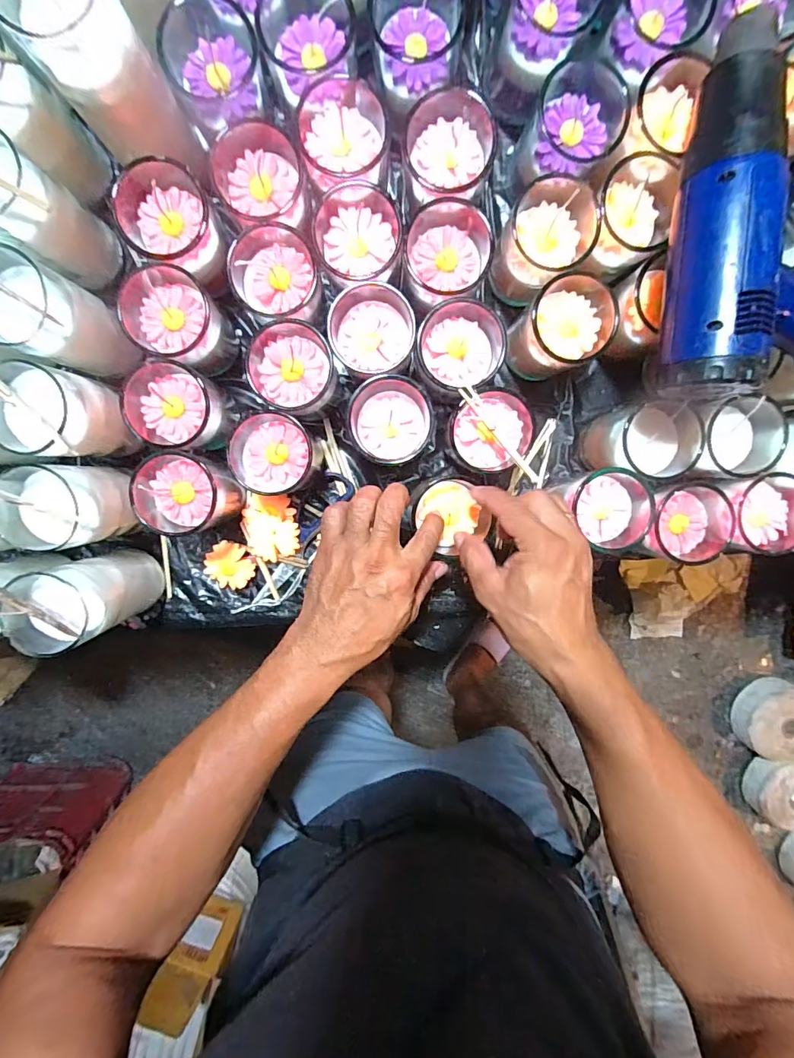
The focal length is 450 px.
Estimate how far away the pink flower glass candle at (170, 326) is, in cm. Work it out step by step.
Edges: (131, 273), (227, 369)
True size: about 12.1 cm
Size in pixels = sqrt((227 - 131)^2 + (369 - 273)^2) = 136 px
Depth = focal length * true size / size in pixels = 450 * 12.1 / 136 = 40.0 cm
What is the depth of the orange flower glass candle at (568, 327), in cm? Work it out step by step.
Edges: (509, 328), (616, 328)
True size: about 9.8 cm
Size in pixels = 616 - 509 = 107 px
Depth = focal length * true size / size in pixels = 450 * 9.8 / 107 = 41.2 cm
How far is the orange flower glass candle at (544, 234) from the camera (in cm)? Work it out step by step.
Edges: (578, 180), (510, 307)
True size: about 12.8 cm
Size in pixels = sqrt((578 - 510)^2 + (307 - 180)^2) = 144 px
Depth = focal length * true size / size in pixels = 450 * 12.8 / 144 = 40.0 cm
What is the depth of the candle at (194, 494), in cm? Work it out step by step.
Edges: (130, 494), (244, 494)
True size: about 10.6 cm
Size in pixels = 244 - 130 = 114 px
Depth = focal length * true size / size in pixels = 450 * 10.6 / 114 = 41.8 cm
